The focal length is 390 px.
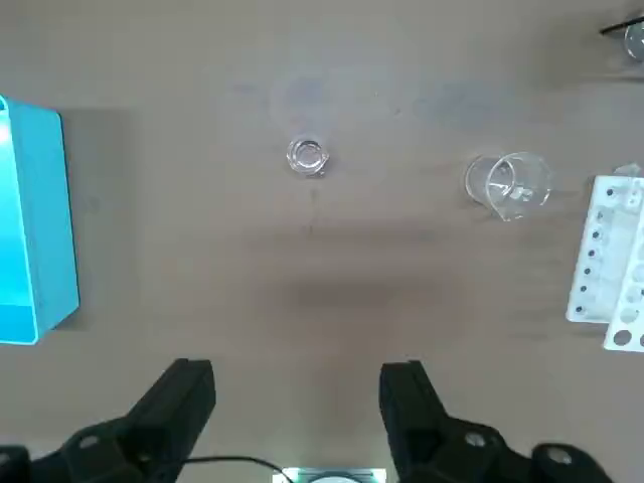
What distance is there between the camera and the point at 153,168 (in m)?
0.565

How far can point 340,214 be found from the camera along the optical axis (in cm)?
57.1

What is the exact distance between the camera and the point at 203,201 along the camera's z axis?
57.4cm

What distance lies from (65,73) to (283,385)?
56.5 centimetres

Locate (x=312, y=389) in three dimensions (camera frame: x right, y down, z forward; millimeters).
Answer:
(-21, 238, 641)

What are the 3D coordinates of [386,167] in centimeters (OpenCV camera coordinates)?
(8.8, -11.1, 55.3)

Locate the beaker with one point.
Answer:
(307,157)

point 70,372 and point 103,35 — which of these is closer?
point 103,35

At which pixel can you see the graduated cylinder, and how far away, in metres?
(508, 185), 0.551 metres

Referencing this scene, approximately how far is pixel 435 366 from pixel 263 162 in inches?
16.40

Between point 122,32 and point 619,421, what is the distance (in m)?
0.962

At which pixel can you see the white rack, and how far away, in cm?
[608,277], 55.1 cm

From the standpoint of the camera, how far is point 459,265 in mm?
583

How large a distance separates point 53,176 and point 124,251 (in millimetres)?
139

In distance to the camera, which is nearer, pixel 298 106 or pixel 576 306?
pixel 298 106

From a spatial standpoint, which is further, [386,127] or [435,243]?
[435,243]

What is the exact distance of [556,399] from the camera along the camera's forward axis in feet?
2.070

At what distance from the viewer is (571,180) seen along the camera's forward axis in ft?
1.798

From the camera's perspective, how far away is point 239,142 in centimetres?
55.2

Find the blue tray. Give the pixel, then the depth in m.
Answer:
(37, 229), 0.524 m

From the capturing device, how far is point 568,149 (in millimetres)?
538
